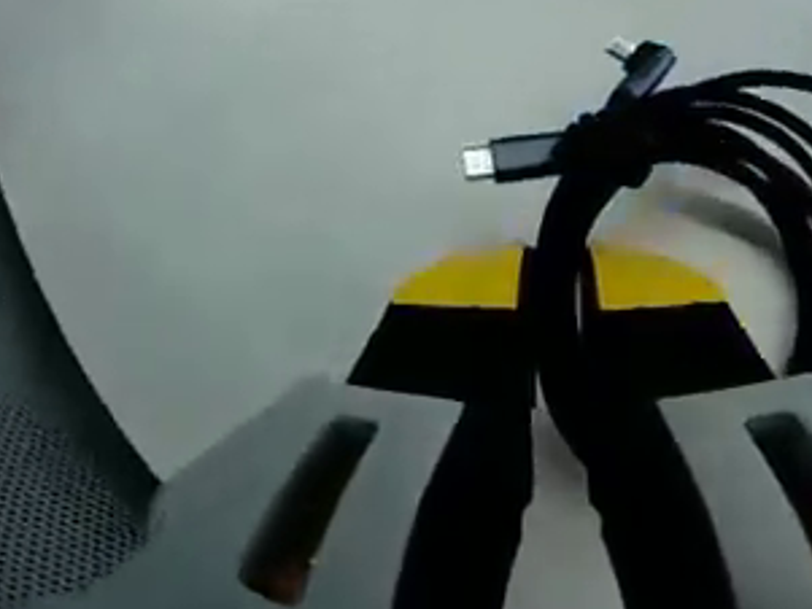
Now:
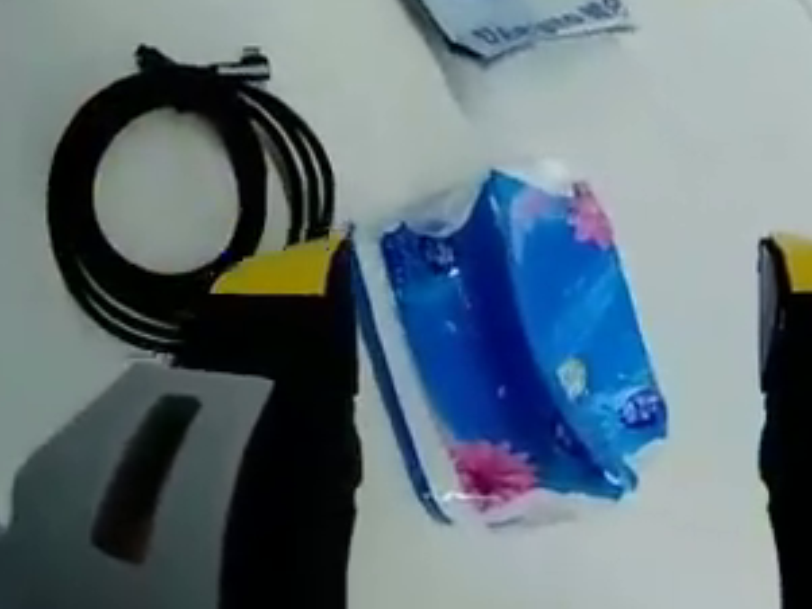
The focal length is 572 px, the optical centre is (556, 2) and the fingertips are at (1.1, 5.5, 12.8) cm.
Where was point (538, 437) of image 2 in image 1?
out of view
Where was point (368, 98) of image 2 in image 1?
[731, 26]
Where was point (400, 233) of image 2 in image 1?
out of view
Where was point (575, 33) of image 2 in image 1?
out of view
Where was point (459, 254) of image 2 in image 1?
out of view
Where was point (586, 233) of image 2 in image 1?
out of view
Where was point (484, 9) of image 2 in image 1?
out of view
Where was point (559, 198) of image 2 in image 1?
out of view
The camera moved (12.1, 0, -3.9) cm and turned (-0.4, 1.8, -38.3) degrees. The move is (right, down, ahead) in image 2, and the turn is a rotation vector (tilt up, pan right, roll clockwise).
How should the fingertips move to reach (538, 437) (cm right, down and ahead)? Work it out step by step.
Same point in image 1: out of view, so can't triangulate
Estimated depth ≈ 16.4 cm
Right of the camera ≈ -0.7 cm
Down from the camera ≈ 16.0 cm
Offset = (right, down, depth) - fingertips = (-0.7, 16.0, 16.4) - (1.1, 5.5, 12.8) = (-1.8, 10.5, 3.6) cm
If I closed now, would that point be between the fingertips? no
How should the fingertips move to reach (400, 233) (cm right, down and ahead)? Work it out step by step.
Same point in image 1: out of view, so can't triangulate
Estimated depth ≈ 19.8 cm
Right of the camera ≈ -5.9 cm
Down from the camera ≈ 8.8 cm
Offset = (right, down, depth) - fingertips = (-5.9, 8.8, 19.8) - (1.1, 5.5, 12.8) = (-7.0, 3.3, 7.0) cm
If I closed now, would that point be between the fingertips? no
